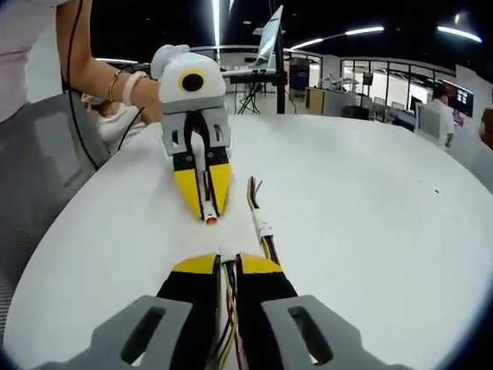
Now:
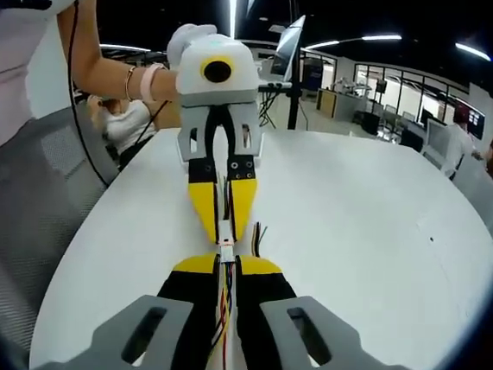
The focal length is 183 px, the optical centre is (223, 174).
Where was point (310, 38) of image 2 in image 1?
[294, 38]
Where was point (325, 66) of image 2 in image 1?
[312, 65]
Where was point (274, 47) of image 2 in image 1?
[259, 51]
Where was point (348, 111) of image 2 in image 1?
[337, 107]
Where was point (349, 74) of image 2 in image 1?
[335, 71]
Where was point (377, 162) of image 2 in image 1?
[368, 135]
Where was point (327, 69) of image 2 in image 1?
[313, 68]
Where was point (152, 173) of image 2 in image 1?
[143, 153]
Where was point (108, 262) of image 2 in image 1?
[92, 228]
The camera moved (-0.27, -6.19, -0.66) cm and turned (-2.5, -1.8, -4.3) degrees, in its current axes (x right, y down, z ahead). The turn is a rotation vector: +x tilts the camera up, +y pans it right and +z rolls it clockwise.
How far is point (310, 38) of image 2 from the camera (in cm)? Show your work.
Same point in image 1: (294, 38)
Lens distortion: too large to triangulate
Estimated depth ≈ 398.1 cm
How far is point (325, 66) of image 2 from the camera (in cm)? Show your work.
Same point in image 1: (312, 65)
Lens distortion: too large to triangulate
Estimated depth ≈ 460.5 cm
